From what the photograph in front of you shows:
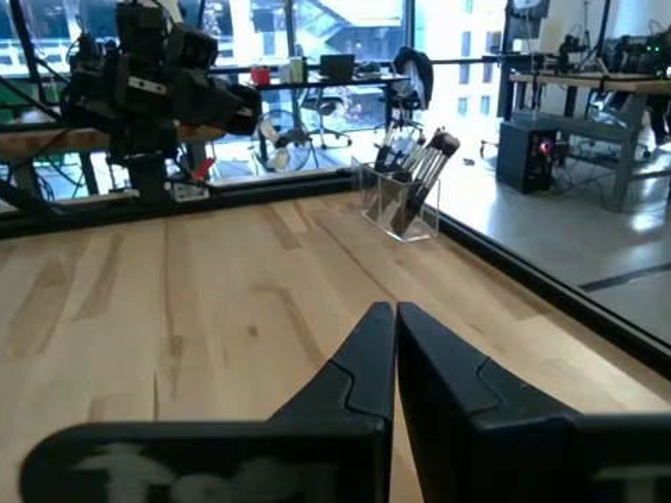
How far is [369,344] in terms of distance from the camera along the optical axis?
8.1 cm

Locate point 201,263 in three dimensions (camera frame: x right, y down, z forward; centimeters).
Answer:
(-15.9, 1.4, 55.3)

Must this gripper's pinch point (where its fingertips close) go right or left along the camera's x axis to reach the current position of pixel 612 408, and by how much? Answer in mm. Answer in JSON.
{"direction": "right", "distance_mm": 175}

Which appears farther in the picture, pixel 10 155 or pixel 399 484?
pixel 10 155

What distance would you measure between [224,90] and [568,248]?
2.405m

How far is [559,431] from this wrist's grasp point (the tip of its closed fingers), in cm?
6.9

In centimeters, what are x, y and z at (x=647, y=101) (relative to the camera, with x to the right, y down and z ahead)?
(201.6, -97.0, 280.1)

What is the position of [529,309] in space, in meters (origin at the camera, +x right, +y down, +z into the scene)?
(0.183, 0.055, 0.421)

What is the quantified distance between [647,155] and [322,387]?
152.37 inches

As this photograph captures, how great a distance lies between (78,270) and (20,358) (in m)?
0.173

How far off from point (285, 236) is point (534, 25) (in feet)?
12.657

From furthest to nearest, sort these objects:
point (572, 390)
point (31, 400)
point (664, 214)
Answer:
point (664, 214) → point (31, 400) → point (572, 390)

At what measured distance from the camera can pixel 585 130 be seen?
310.2 cm

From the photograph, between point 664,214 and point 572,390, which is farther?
point 664,214

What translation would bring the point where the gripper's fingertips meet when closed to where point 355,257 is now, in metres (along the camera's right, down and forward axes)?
(0.009, -0.010, 0.436)

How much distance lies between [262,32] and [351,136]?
1.286 metres

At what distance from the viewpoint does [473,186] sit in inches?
141.06

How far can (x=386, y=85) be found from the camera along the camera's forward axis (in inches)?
186.20

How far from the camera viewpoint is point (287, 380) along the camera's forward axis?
1.150 feet

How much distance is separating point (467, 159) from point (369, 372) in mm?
4271

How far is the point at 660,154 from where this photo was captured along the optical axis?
3.179m

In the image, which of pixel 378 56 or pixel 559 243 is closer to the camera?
pixel 559 243

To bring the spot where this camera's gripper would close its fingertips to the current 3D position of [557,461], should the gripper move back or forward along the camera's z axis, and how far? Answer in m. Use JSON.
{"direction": "back", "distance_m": 0.069}

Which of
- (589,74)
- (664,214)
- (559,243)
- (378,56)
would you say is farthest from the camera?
(378,56)

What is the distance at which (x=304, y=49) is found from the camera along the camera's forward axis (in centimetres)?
447.3

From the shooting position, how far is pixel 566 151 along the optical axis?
135.28 inches

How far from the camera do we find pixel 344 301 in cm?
45.7
